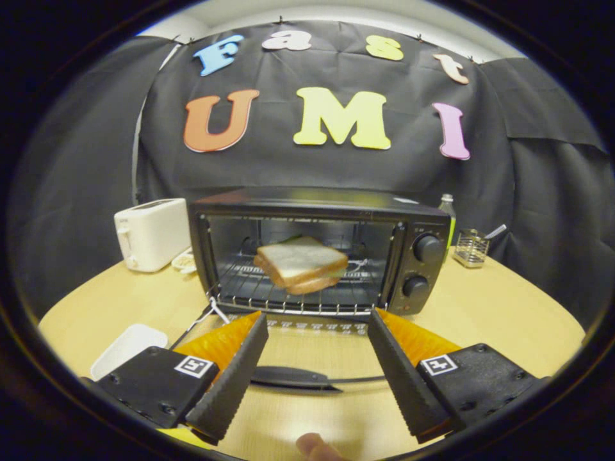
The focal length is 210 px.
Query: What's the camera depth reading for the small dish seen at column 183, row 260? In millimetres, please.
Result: about 427 mm
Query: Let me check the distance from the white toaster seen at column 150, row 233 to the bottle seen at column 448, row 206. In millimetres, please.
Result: about 705 mm
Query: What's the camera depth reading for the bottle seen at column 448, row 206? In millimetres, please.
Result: about 416 mm
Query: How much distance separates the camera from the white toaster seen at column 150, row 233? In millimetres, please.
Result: about 367 mm
